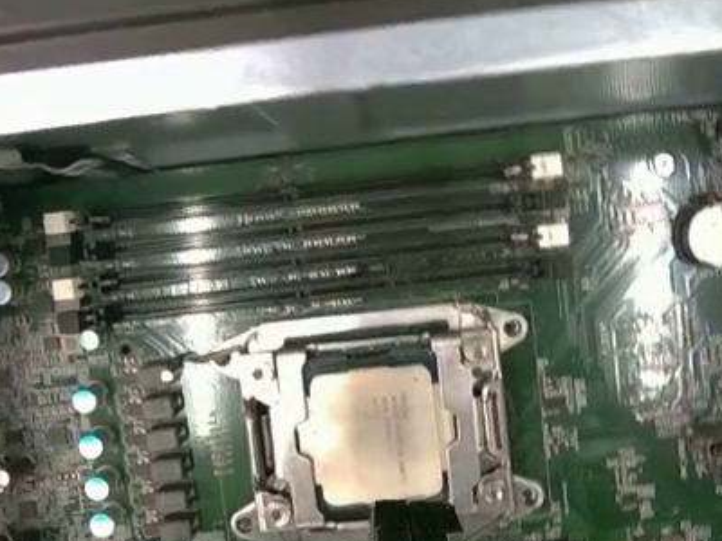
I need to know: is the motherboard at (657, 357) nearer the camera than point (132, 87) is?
no

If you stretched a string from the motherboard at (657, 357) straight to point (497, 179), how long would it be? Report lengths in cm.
7.9 centimeters

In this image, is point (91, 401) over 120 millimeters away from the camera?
yes

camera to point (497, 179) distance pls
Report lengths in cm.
22.7 centimeters

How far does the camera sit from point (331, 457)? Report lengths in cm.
23.1 centimeters

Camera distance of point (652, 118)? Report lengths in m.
0.227 meters

